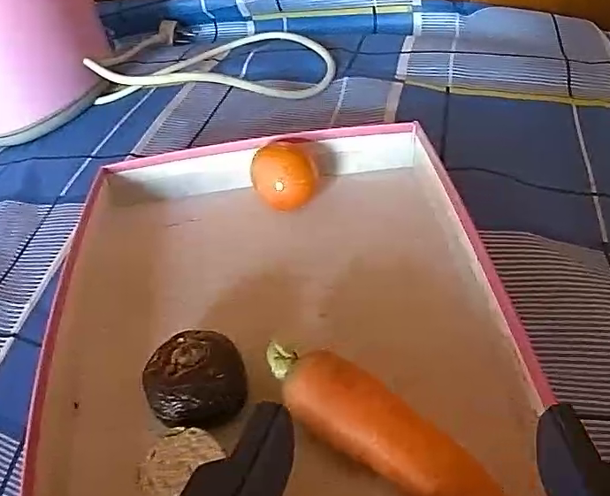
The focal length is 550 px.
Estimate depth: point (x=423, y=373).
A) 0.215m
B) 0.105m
A

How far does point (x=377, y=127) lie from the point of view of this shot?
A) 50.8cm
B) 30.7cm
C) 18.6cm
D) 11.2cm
B

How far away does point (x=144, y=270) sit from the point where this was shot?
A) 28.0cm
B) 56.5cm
A

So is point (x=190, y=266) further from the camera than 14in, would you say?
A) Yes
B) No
B

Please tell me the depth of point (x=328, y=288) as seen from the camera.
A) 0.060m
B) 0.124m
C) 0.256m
C

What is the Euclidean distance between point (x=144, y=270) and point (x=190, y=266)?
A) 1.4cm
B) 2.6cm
B

